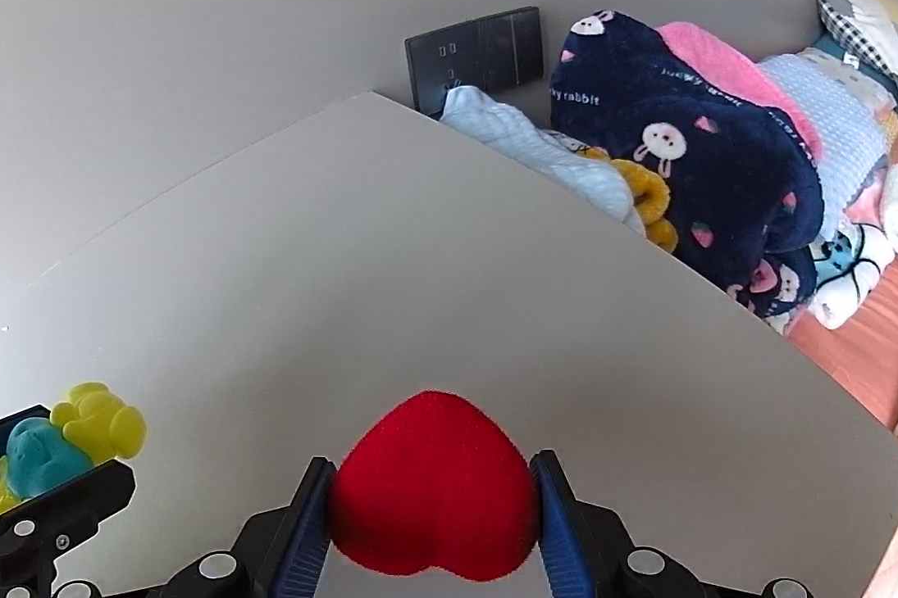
**Question:** If a lamp at the camera lit two equally pale objects, which would get less light, the red plush heart or the yellow toy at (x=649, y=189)?
(A) the yellow toy (B) the red plush heart
**Answer:** (A) the yellow toy

**Question:** Suppose the yellow toy is moved to where the red plush heart now sits. Which way does it go in the image, left or right?
(A) right (B) left
**Answer:** (B) left

**Question:** To put a marker next to the red plush heart on the side farthest from the yellow toy, should it go on the right or left of the red plush heart in the photo?
(A) right (B) left
**Answer:** (B) left

**Question:** If the items were numbered upward starting from the bottom of the picture, which of the yellow toy or the red plush heart gets the larger number?
(A) the yellow toy (B) the red plush heart
**Answer:** (A) the yellow toy

**Question:** Cutting a taut straight cable from the camera to each object, which object, the red plush heart or the yellow toy, gets the longer cable?
(A) the red plush heart (B) the yellow toy
**Answer:** (B) the yellow toy

